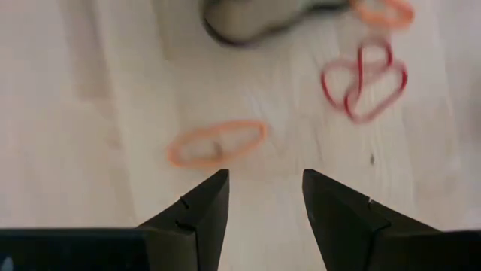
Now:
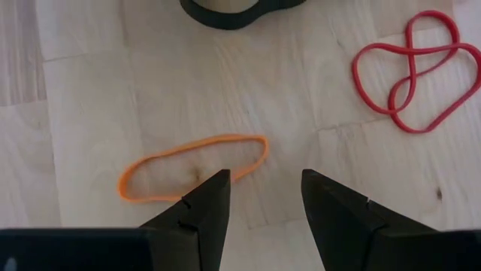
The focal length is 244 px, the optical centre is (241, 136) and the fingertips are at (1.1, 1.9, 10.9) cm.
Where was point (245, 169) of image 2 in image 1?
[249, 145]
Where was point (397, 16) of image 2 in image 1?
[353, 41]
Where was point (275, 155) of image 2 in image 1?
[269, 135]
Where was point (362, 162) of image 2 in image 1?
[325, 141]
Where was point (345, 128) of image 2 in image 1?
[315, 118]
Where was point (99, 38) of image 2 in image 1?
[147, 52]
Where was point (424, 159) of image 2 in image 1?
[365, 139]
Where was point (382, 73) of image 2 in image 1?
[341, 80]
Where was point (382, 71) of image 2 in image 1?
[341, 79]
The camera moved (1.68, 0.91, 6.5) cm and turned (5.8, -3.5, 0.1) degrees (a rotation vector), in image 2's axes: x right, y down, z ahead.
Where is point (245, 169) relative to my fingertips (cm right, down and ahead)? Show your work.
Same point in image 1: (249, 145)
Lens distortion: small
Without the rotation = (249, 145) rotated by (-5.8, 3.5, -0.1) degrees = (264, 170)
Disparity in x = 264 - 245 = 19 px
Pixels from centre = 264 - 241 = 23 px
Depth = (focal length · move right - pixels from centre · move ahead) / disparity = (244 · 1.68 - 23 · 6.5) / 19 = (409.92 - 149.5) / 19 = 260.42 / 19 = 13.7 cm
Right of the camera = (x - centre x) · depth / focal length = (245 - 241) · 13.7 / 244 = 0.2 cm
Down from the camera = (y - centre y) · depth / focal length = (169 - 136) · 13.7 / 244 = 1.9 cm
Offset = (right, down, depth) - fingertips = (0.2, 1.9, 13.7) - (1.1, 1.9, 10.9) = (-0.9, 0.0, 2.8) cm
Would closing now pinch that exact spot? no
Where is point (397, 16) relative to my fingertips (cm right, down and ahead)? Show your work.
Same point in image 1: (353, 41)
Lens distortion: small
Without the rotation = (353, 41) rotated by (-5.8, 3.5, -0.1) degrees = (367, 66)
Disparity in y = 66 - 16 = 50 px
Pixels from centre = 66 - 136 = -70 px
Depth = (focal length · move down - pixels from centre · move ahead) / disparity = (244 · 0.91 - (-70) · 6.5) / 50 = (222.04 - (-455)) / 50 = 677.04 / 50 = 13.5 cm
Right of the camera = (x - centre x) · depth / focal length = (397 - 241) · 13.5 / 244 = 8.6 cm
Down from the camera = (y - centre y) · depth / focal length = (16 - 136) · 13.5 / 244 = -6.6 cm
Offset = (right, down, depth) - fingertips = (8.6, -6.6, 13.5) - (1.1, 1.9, 10.9) = (7.5, -8.5, 2.6) cm
Would closing now pinch that exact spot? no
